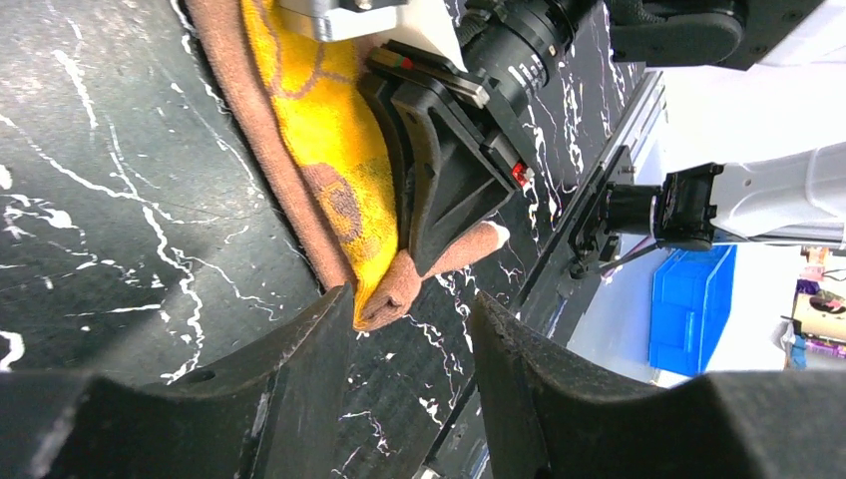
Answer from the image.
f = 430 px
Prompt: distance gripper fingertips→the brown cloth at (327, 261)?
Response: The brown cloth at (327, 261) lies roughly 99mm from the fingertips.

